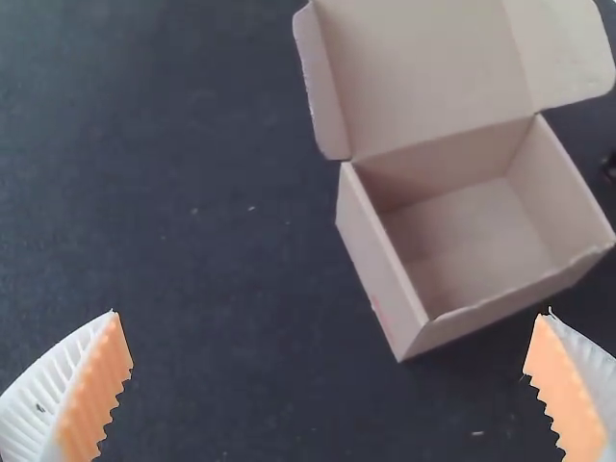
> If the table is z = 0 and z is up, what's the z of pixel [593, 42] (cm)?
~16.9 cm.
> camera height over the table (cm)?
~38.2 cm.
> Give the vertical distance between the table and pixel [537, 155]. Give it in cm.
~6.4 cm.
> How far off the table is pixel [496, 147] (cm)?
~6.0 cm.
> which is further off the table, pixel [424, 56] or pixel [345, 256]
Pixel [424, 56].
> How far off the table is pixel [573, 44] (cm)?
~16.0 cm.
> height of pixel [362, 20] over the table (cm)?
~15.7 cm.
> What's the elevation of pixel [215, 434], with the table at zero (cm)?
~0.0 cm.
